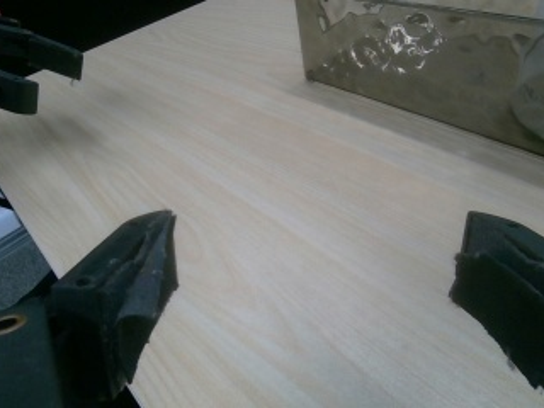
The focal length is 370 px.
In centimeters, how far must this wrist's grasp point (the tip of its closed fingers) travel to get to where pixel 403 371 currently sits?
8.2

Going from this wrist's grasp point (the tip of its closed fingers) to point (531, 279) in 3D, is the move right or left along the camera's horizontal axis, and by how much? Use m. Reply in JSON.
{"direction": "right", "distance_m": 0.039}

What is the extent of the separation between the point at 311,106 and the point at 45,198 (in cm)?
21.6

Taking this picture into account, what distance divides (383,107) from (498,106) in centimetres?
8.4

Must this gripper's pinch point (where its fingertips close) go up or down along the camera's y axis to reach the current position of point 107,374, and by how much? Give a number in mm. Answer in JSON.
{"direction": "down", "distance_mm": 24}

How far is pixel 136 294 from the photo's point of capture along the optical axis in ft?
0.242

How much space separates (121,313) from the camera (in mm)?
69

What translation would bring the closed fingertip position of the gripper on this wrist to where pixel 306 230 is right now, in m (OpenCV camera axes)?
(0.008, 0.008, 0.098)

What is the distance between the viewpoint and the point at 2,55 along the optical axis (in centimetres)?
29.5

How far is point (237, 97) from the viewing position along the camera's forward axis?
1.101 ft

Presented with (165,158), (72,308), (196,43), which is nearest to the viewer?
(72,308)

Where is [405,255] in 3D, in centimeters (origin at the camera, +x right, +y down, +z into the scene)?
(6.8, 2.6, 18.6)

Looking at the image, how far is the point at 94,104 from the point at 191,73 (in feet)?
0.335

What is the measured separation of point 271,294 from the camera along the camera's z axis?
0.604ft

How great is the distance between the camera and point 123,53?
1.530 feet

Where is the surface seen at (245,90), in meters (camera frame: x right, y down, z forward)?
(-0.024, -0.104, 0.341)

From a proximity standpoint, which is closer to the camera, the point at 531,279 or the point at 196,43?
the point at 531,279

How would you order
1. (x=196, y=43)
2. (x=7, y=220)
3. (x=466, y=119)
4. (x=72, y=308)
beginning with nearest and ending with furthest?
(x=72, y=308) → (x=466, y=119) → (x=196, y=43) → (x=7, y=220)

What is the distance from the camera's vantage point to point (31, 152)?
329 millimetres

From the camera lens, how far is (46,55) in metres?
0.306

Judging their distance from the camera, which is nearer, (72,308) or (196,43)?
(72,308)

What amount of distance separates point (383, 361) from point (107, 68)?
0.435 m

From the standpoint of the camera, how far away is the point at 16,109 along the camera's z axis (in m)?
0.246

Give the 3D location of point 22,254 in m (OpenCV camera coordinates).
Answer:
(-0.796, 0.160, 1.195)

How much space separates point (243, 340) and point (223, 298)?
0.086 feet

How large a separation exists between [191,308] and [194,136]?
15.7 cm
